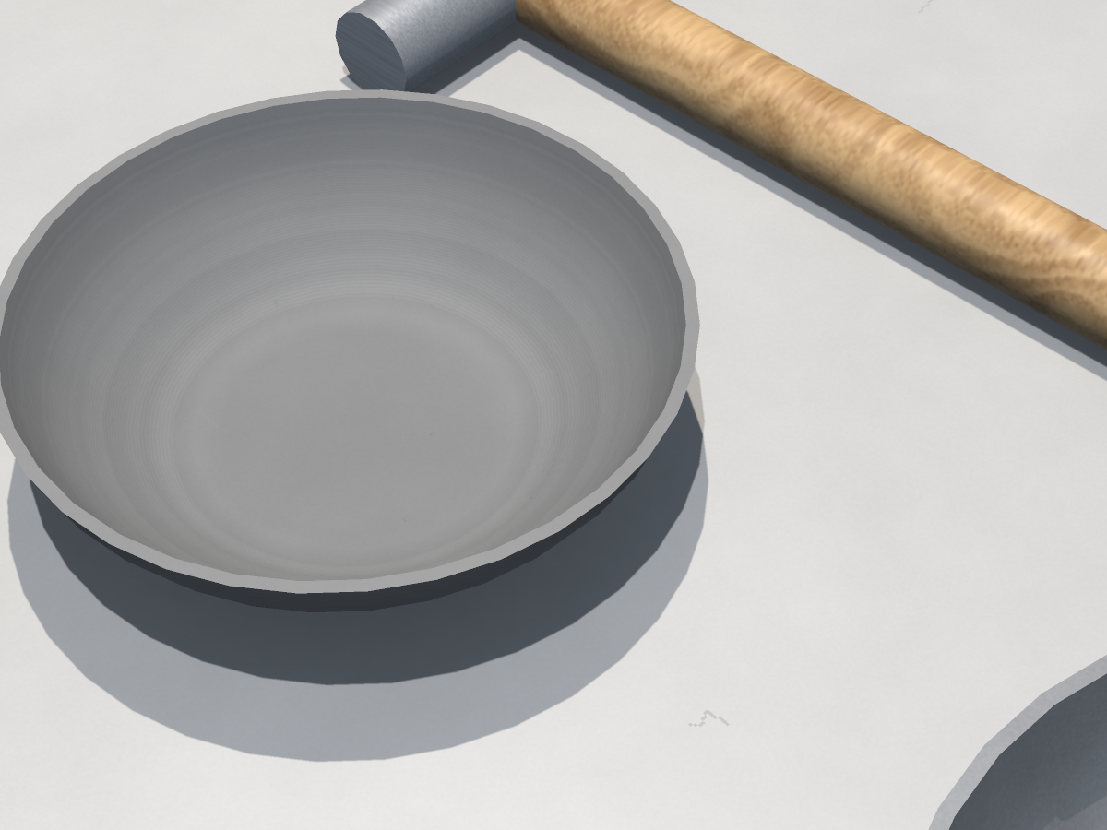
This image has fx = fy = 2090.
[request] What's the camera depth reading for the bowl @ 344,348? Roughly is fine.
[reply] Somewhere near 50 cm.
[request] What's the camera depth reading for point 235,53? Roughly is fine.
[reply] Somewhere near 58 cm.
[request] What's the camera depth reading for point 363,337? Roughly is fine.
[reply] Somewhere near 50 cm.
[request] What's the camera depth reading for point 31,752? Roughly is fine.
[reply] Somewhere near 43 cm.
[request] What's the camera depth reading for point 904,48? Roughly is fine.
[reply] Somewhere near 58 cm.
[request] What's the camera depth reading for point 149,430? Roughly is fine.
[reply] Somewhere near 48 cm.
